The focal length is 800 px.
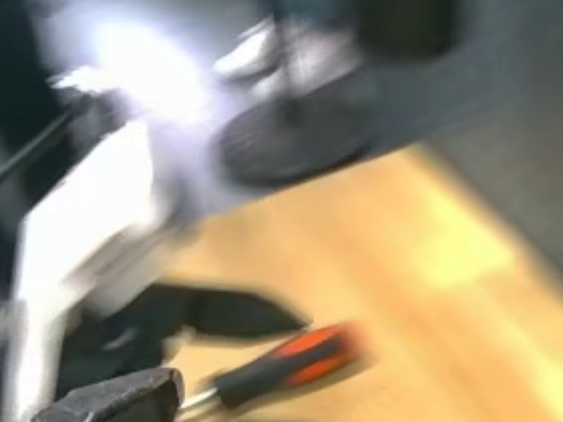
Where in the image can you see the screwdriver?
(276,370)

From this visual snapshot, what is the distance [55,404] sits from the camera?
84 mm

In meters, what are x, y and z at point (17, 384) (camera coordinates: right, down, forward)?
(-0.089, 0.059, 0.275)

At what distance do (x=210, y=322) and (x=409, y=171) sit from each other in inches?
11.32

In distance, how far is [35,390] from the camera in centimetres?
26.6

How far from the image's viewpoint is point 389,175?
572 mm

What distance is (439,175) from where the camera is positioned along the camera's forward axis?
564mm

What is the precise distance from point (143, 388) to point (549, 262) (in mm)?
429

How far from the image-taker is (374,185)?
56.5cm

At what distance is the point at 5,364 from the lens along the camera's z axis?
282mm

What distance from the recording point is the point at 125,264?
26.4cm

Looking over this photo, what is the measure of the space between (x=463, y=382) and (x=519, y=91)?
0.178 meters

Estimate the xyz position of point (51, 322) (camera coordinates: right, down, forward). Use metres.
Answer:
(-0.075, 0.037, 0.268)

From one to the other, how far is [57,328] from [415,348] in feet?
0.685

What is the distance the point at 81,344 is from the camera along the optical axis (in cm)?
27.9
